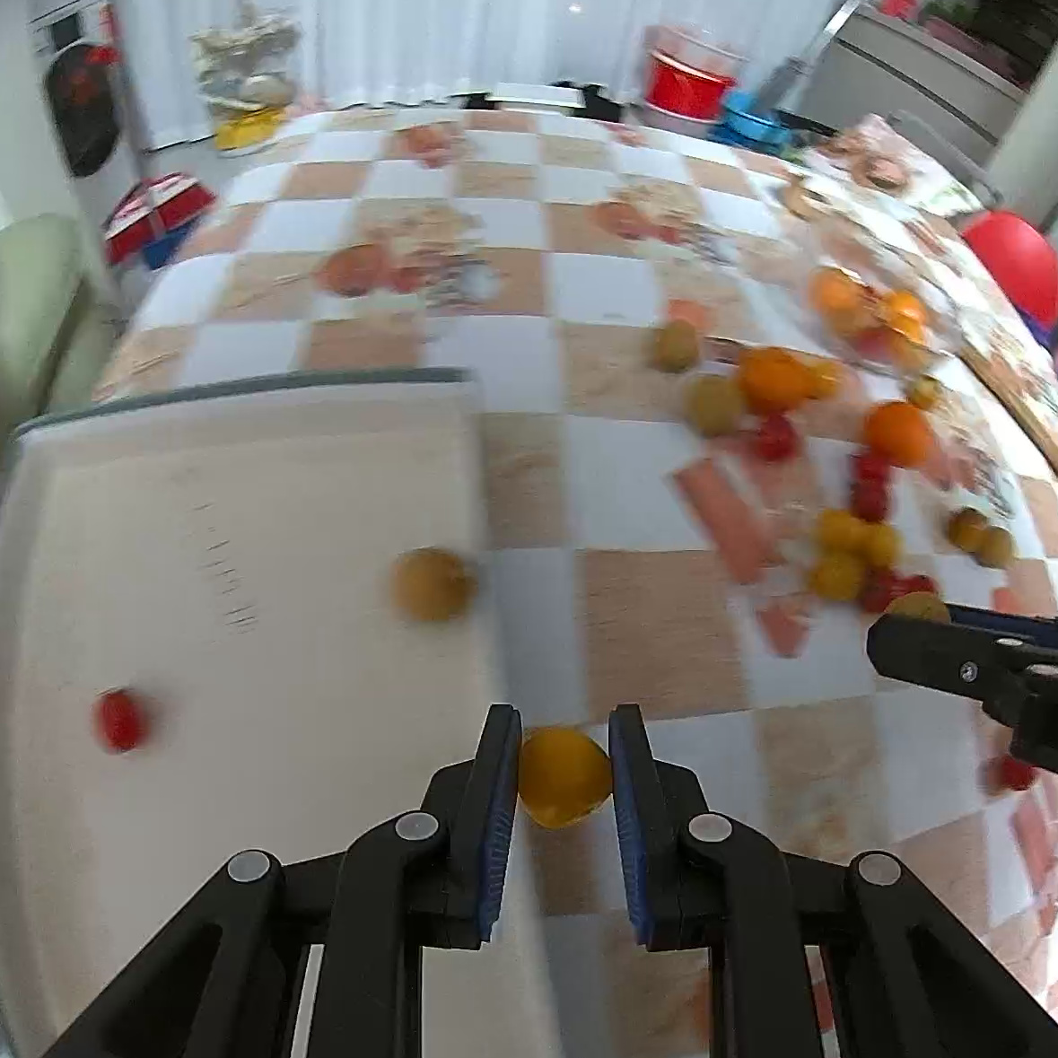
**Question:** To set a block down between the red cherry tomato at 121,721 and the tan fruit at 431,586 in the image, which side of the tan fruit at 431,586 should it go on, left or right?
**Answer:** left

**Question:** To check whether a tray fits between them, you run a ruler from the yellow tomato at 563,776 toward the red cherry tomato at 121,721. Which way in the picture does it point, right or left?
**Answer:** left

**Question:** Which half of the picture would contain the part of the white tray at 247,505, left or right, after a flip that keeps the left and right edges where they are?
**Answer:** left

